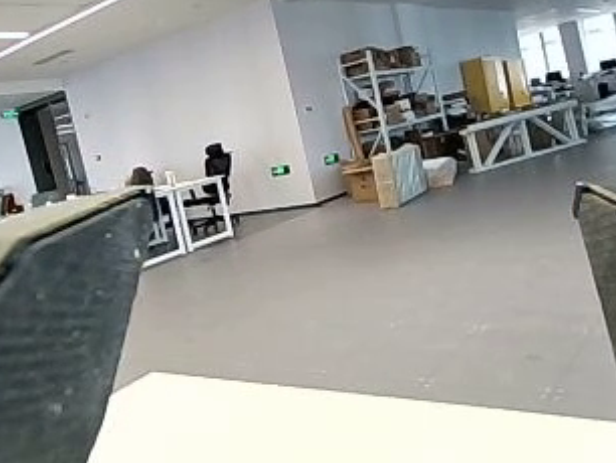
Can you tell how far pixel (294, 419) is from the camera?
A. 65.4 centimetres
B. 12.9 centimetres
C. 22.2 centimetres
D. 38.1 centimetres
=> A
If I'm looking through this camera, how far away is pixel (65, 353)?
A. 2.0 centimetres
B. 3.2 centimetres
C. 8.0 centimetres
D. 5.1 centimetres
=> C
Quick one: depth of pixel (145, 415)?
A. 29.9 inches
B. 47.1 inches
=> A
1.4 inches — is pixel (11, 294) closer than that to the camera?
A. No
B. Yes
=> A
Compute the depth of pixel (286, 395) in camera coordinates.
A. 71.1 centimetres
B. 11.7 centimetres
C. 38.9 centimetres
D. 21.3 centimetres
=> A
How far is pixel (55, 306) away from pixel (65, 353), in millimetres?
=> 6 millimetres
